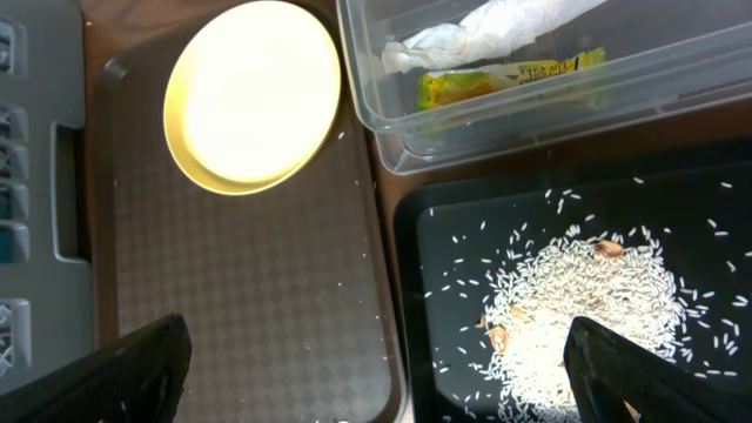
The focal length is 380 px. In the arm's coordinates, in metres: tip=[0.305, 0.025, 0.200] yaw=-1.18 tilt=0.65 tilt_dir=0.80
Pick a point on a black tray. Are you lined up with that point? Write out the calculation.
Black tray: pixel (683, 197)
Spot straight below the gripper: (452, 297)
Offset right in the image ≈ 0.155 m
Offset up in the image ≈ 0.069 m
Image right, in the arm's axes = (cos(yaw), sin(yaw)) = (cos(-1.18), sin(-1.18)) = (0.381, -0.925)
Image up, in the arm's axes = (-sin(yaw), cos(yaw)) = (0.925, 0.381)
Move = offset right × image right + offset up × image up = 0.155 × (0.381, -0.925) + 0.069 × (0.925, 0.381) = (0.123, -0.117) m
New position = tip + move = (0.305, 0.025) + (0.123, -0.117) = (0.428, -0.092) m
Distance to move = √(0.123² + (-0.117)²) = 0.170 m
Lined up (within 0.02 m)? 0.170 ≥ 0.02, so no
